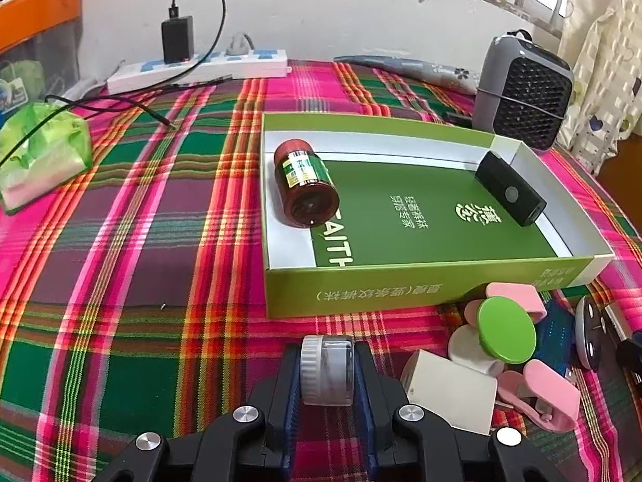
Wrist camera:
### Sorting by position in the frame with the lowest in the image listed first, which of the red pill bottle at (306, 184) or the white block at (449, 392) comes first?
the white block

### Tapping the green-lidded container at (505, 330) on its left edge sends it which way, toward the centre or away from the centre of the image?
away from the centre

### If every pixel's y is replaced by the image height minus y, which side of the red pill bottle at (306, 184) does the white block at (449, 392) land on, right or left?
right

### If a detector's box for the white block at (449, 392) landed squarely on the red pill bottle at (306, 184), is the box displaced to the left or right of where it belongs?
left

